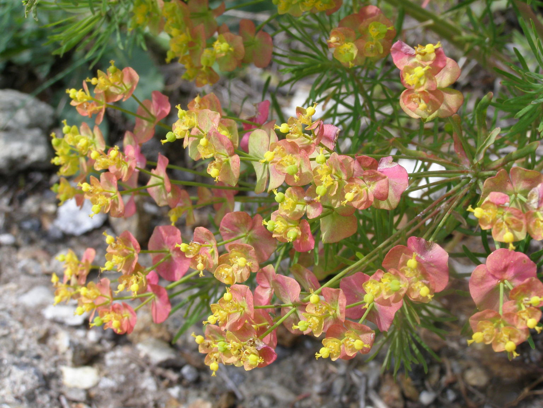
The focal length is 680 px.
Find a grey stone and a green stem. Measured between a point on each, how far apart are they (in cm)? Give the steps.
Grey stone: at (77, 218), depth ≈ 31.4 cm
Green stem: at (208, 185), depth ≈ 18.5 cm
Gap in the image plane ≈ 7.4 cm
Depth gap = 31.4 - 18.5 = 12.9 cm
Straight-line distance = sqrt(gap in the image plane^2 + depth gap^2) = sqrt(7.4^2 + 12.9^2) = 14.9 cm
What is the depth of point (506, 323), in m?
0.149
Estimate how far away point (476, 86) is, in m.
0.351
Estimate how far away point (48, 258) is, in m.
0.296
